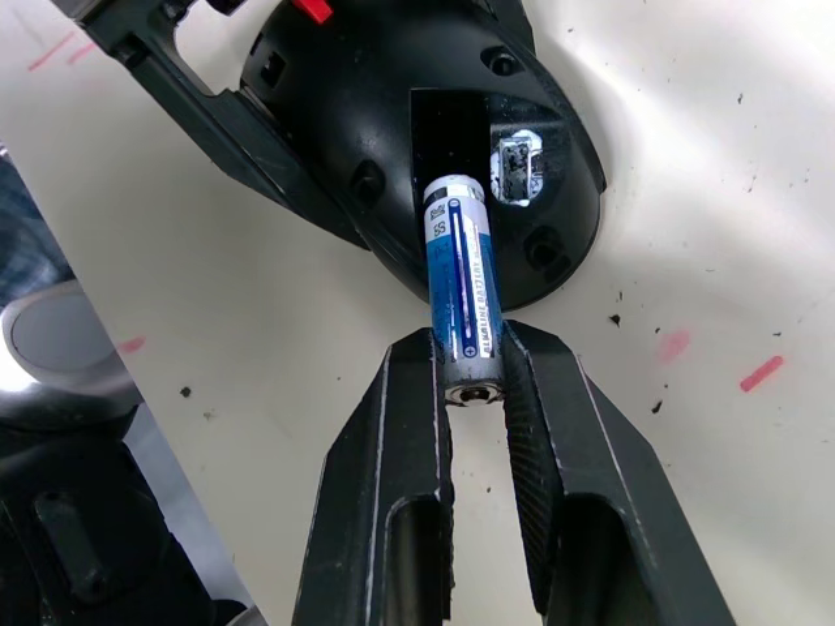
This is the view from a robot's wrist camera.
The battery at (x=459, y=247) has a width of 1.3 cm.
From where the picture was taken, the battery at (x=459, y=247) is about 10.3 cm away.
